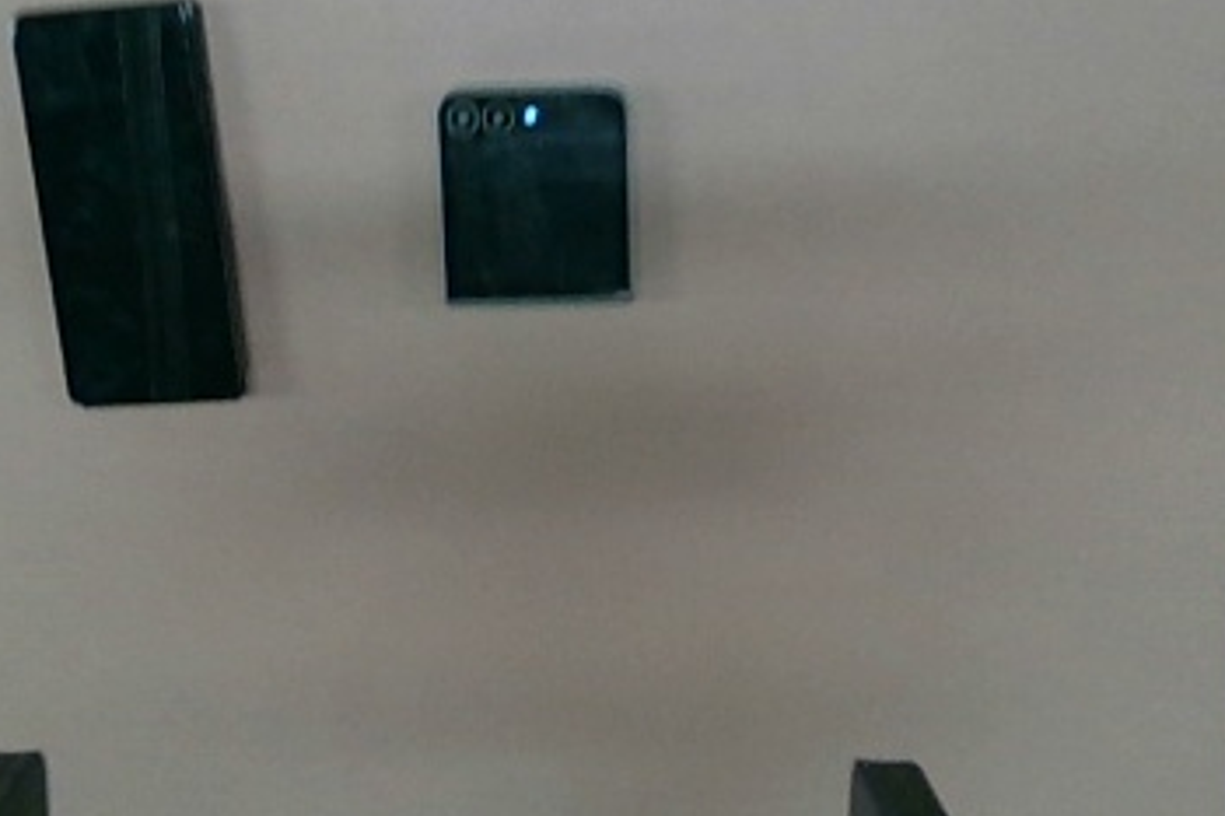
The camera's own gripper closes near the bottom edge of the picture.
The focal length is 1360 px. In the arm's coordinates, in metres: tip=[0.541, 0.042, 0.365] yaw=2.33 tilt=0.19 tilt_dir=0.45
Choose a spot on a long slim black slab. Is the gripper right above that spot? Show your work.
Long slim black slab: pixel (127, 204)
Where the gripper would land: (566, 184)
Offset right in the picture: about -0.170 m
Offset up in the picture: about -0.004 m
Picture right, in the arm's axes = (cos(yaw), sin(yaw)) = (cos(2.33), sin(2.33)) = (-0.688, 0.725)
Picture up, in the arm's axes = (-sin(yaw), cos(yaw)) = (-0.725, -0.688)
Move = offset right * picture right + offset up * picture up = -0.170 * (-0.688, 0.725) + (-0.004) * (-0.725, -0.688) = (0.120, -0.120) m
Goal = tip + move = (0.541, 0.042) + (0.120, -0.120) = (0.661, -0.078) m
Length of the move = sqrt(0.120^2 + (-0.120)^2) = 0.170 m
Lined up (within 0.02 m)? 0.170 >= 0.02, so no
